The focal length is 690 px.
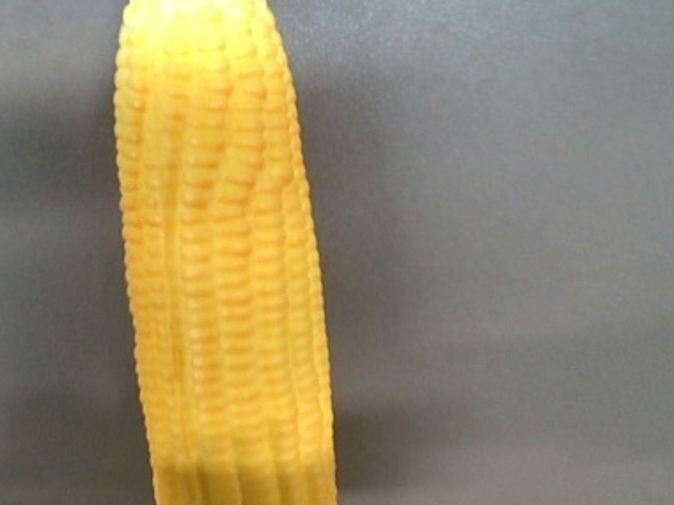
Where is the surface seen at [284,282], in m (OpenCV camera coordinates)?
(-0.012, 0.007, 0.159)

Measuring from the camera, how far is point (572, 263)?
0.656 ft

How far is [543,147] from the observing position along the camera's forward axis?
191mm

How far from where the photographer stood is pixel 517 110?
0.188m

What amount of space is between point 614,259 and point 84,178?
0.148 metres

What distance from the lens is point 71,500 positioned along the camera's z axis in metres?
0.208

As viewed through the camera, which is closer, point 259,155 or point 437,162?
point 259,155

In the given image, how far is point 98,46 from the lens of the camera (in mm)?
175

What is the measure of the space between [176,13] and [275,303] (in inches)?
2.60

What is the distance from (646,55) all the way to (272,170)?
0.335 feet

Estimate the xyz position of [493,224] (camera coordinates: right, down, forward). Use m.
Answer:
(0.042, -0.007, 0.195)

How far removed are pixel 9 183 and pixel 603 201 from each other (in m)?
0.161

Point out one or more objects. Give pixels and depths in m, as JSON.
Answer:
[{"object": "corn", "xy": [220, 284], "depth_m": 0.153}]

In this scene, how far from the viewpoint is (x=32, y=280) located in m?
0.188

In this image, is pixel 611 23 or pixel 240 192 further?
pixel 611 23

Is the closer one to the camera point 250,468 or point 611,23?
point 250,468

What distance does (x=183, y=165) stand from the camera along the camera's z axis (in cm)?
14.8

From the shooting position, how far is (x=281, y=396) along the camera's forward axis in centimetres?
16.2
